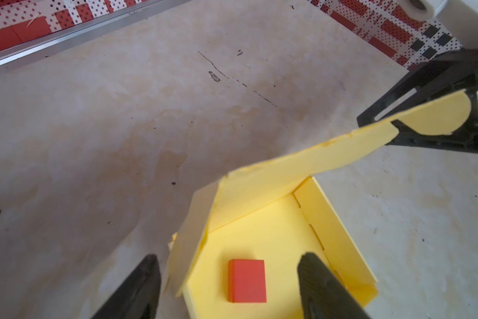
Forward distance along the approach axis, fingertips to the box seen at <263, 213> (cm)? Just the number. 12.6
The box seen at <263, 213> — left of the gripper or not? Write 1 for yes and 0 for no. 0
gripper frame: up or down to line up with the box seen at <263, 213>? down
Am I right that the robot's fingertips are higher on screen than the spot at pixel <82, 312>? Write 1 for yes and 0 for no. 1
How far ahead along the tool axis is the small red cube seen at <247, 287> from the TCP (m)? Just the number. 0.060
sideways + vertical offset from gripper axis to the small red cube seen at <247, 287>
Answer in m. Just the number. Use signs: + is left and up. [-0.015, -0.110]
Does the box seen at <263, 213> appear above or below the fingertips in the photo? above
